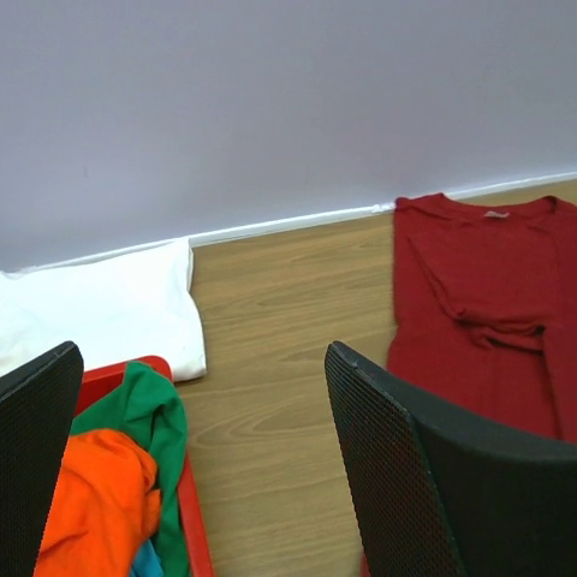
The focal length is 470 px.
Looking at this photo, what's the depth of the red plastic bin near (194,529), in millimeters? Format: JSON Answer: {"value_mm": 321}
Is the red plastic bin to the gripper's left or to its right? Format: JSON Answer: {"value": "left"}
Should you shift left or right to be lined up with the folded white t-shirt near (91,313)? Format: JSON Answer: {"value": "left"}
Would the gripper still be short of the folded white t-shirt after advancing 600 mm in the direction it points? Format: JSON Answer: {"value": false}
